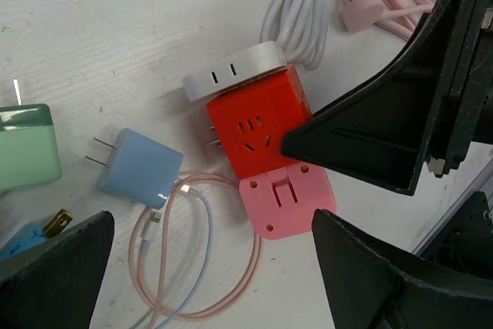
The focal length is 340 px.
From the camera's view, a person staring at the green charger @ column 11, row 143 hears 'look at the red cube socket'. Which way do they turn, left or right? right
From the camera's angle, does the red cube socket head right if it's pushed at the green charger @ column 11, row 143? no
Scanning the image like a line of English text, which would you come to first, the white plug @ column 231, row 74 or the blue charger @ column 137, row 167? the blue charger
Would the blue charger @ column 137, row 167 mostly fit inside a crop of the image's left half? yes
